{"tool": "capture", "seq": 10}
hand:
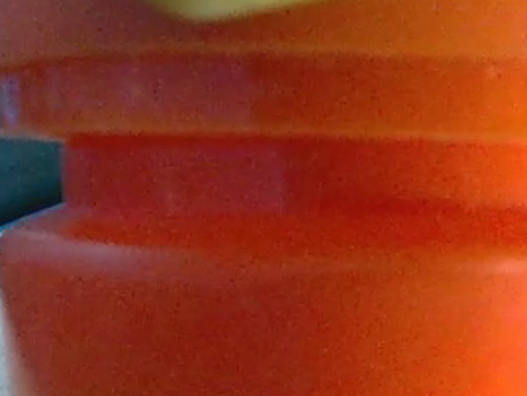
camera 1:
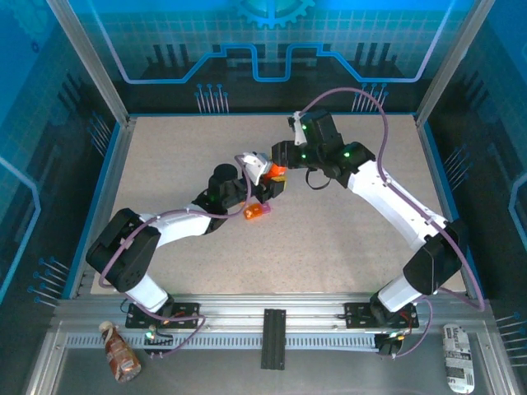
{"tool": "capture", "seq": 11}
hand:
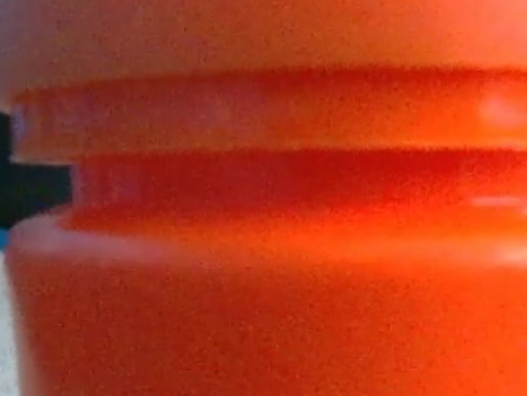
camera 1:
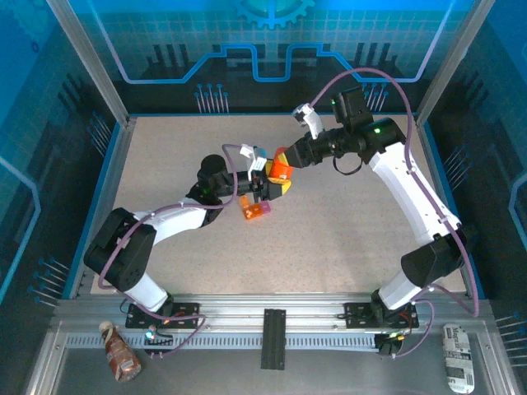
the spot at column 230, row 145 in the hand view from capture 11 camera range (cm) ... 4.7
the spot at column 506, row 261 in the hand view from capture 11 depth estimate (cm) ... 4.4
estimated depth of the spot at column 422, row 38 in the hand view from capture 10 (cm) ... 4.3
